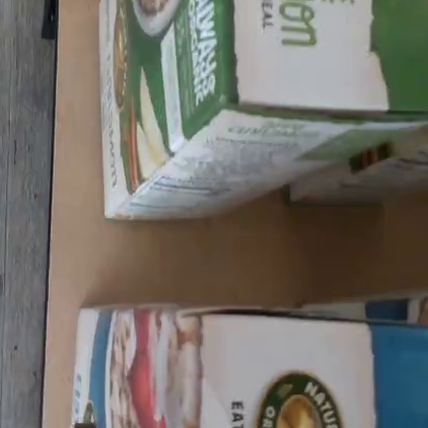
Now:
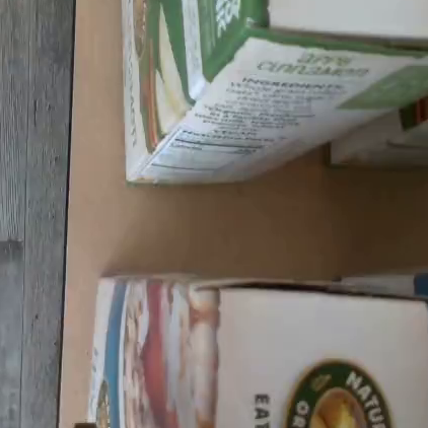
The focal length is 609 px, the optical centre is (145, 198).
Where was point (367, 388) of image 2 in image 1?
[322, 395]
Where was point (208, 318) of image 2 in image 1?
[193, 339]
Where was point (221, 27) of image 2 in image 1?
[199, 98]
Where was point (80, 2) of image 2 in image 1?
[61, 53]
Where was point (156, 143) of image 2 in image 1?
[137, 186]
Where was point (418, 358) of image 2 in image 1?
[362, 369]
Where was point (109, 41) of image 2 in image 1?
[87, 88]
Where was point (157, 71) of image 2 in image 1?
[138, 124]
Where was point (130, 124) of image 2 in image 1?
[109, 165]
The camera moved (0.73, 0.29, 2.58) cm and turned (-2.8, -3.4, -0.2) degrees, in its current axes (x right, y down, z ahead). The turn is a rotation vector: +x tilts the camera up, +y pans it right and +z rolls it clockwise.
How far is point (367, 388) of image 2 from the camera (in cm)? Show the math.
Same point in image 1: (322, 395)
Lens distortion: small
Without the rotation = (322, 395) rotated by (2.8, 3.4, 0.2) degrees = (358, 367)
Disparity in y = 367 - 388 = -21 px
Pixels from centre = 367 - 198 = 169 px
Depth = (focal length × move down - pixels from centre × move ahead) / disparity = (609 × 0.29 - 169 × 2.58) / (-21) = (176.61 - 436.02) / (-21) = -259.41 / (-21) = 12.4 cm
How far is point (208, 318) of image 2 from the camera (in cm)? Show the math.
Same point in image 1: (193, 339)
Lens distortion: small
Without the rotation = (193, 339) rotated by (2.8, 3.4, 0.2) degrees = (228, 309)
Disparity in x = 228 - 208 = 20 px
Pixels from centre = 228 - 145 = 83 px
Depth = (focal length × move right - pixels from centre × move ahead) / disparity = (609 × 0.73 - 83 × 2.58) / 20 = (444.57 - 214.14) / 20 = 230.43 / 20 = 11.5 cm
